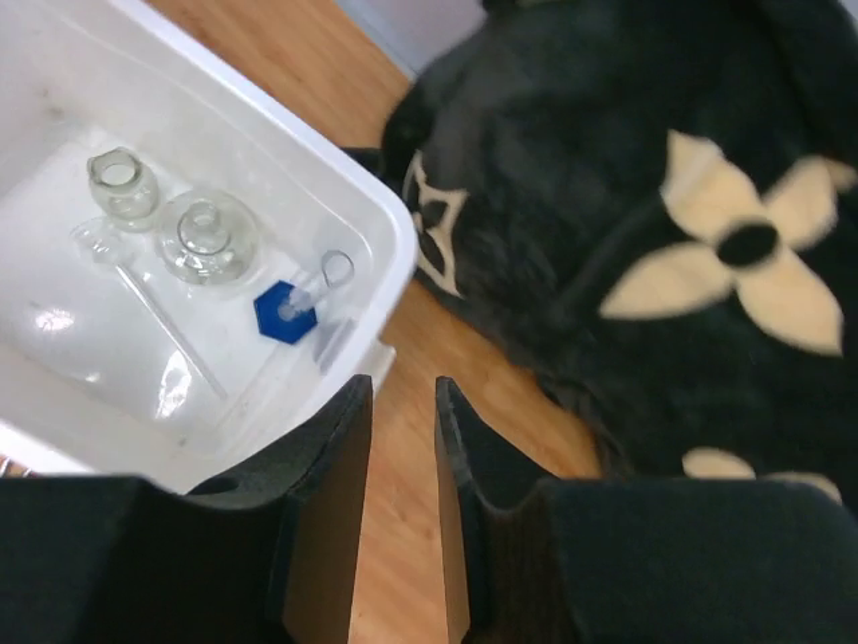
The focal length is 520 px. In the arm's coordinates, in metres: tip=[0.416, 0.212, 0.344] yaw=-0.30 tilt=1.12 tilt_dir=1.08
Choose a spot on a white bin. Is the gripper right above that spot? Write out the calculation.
White bin: pixel (99, 392)
Going straight down, the gripper lands at: (281, 417)
Gap right in the image ≈ -0.142 m
Gap up in the image ≈ 0.018 m
Image right, in the arm's axes = (cos(yaw), sin(yaw)) = (cos(-0.30), sin(-0.30)) = (0.955, -0.296)
Image up, in the arm's axes = (-sin(yaw), cos(yaw)) = (0.296, 0.955)
Move = gap right · image right + gap up · image up = -0.142 · (0.955, -0.296) + 0.018 · (0.296, 0.955) = (-0.130, 0.059) m
Goal = tip + move = (0.416, 0.212) + (-0.130, 0.059) = (0.286, 0.271) m
Length of the move = √((-0.130)² + 0.059²) = 0.143 m
Lined up (within 0.02 m)? 0.143 ≥ 0.02, so no
